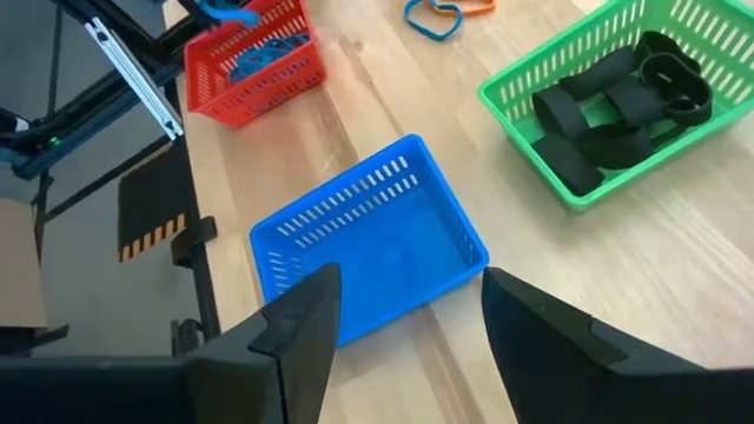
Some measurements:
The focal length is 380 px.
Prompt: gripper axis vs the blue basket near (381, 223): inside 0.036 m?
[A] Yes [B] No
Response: B

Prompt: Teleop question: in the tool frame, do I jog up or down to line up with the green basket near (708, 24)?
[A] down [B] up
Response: B

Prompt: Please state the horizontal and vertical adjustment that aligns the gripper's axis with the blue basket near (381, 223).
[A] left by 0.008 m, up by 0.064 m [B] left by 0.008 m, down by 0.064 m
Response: B

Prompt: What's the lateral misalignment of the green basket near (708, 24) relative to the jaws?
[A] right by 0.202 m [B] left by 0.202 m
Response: A

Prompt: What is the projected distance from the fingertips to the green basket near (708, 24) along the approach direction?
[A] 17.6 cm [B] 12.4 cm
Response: A

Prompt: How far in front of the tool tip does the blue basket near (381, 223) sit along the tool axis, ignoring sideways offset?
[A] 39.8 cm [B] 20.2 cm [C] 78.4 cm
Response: B

